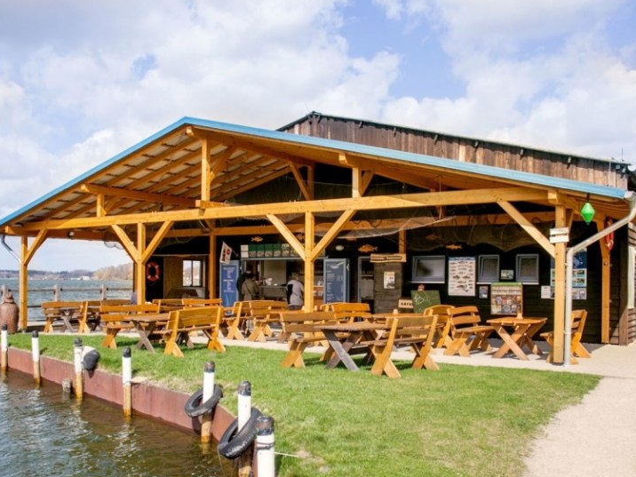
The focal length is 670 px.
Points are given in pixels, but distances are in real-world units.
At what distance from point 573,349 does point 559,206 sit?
2.48 metres

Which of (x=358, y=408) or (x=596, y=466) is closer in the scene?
(x=596, y=466)

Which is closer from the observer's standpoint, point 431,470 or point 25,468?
point 431,470

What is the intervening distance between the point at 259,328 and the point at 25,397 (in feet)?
14.3

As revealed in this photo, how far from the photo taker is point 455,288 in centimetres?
1461

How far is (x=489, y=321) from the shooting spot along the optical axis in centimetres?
1069

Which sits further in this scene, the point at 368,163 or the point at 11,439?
the point at 368,163

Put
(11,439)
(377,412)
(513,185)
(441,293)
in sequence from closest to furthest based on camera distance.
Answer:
(377,412) < (11,439) < (513,185) < (441,293)

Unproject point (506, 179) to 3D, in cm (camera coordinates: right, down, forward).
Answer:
(269, -84, 965)

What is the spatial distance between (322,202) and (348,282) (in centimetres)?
434

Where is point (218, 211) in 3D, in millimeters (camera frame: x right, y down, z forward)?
(-1961, -528, 13069)

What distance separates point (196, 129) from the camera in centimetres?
1295

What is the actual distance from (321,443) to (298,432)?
1.34 ft

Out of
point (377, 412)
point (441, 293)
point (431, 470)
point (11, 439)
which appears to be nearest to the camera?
point (431, 470)

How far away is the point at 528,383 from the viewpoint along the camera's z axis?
8071mm

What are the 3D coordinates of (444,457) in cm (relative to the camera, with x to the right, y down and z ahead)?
(97, 169, 518)

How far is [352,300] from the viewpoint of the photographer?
52.4ft

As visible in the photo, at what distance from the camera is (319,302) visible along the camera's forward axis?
16.5 metres

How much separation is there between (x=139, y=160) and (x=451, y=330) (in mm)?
7440

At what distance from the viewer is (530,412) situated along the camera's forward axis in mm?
6595

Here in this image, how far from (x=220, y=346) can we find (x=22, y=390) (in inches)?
137

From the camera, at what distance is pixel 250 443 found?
18.6 feet

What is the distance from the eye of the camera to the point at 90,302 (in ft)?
51.1
